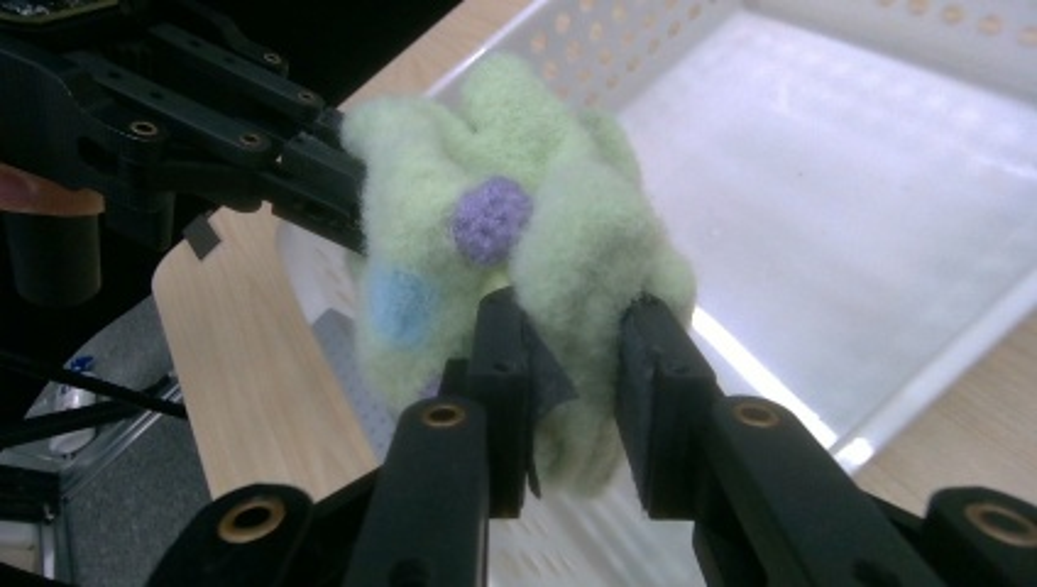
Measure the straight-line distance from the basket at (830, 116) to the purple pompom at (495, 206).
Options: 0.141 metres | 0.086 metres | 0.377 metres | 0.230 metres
0.230 metres
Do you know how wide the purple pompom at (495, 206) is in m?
0.011 metres.
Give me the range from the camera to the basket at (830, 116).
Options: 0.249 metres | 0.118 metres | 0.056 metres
0.249 metres
